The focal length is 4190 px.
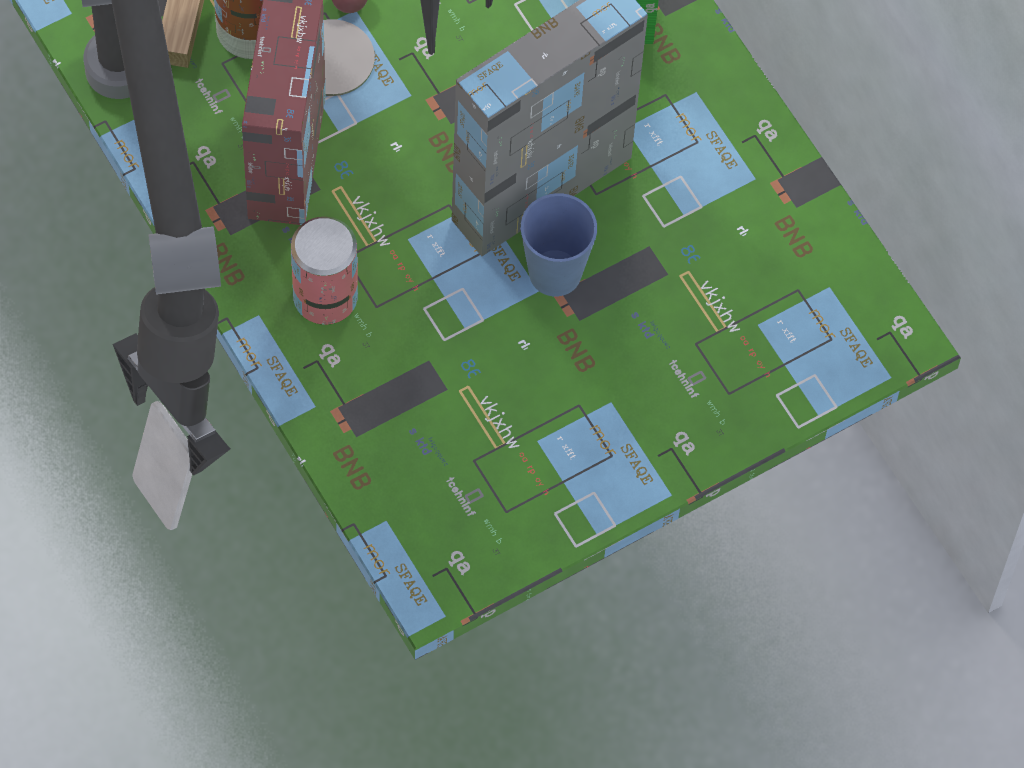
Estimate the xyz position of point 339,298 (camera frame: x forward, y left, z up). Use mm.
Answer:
(4234, 174, 86)

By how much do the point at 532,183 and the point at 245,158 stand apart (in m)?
0.293

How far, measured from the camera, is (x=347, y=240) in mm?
4191

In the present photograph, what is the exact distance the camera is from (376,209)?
4.343 meters

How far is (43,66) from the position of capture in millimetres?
5426

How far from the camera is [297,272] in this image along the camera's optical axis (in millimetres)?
4202

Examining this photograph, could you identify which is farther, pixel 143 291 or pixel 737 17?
pixel 143 291

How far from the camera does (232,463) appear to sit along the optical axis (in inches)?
204.69

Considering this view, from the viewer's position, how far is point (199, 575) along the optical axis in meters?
5.135

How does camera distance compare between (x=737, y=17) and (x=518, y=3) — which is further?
(x=737, y=17)

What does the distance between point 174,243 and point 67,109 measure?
1685 millimetres

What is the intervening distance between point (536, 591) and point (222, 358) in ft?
3.814

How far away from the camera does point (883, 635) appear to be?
512.7 cm

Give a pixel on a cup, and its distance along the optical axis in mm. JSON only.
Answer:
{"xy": [557, 242], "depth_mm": 4312}

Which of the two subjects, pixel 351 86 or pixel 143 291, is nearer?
pixel 351 86

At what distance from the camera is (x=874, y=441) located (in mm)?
5226

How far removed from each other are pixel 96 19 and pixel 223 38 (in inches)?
6.85

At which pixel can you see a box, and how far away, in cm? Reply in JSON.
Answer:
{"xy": [284, 110], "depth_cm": 415.6}

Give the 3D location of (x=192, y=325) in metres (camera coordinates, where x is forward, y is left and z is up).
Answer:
(3.820, 0.291, 0.053)
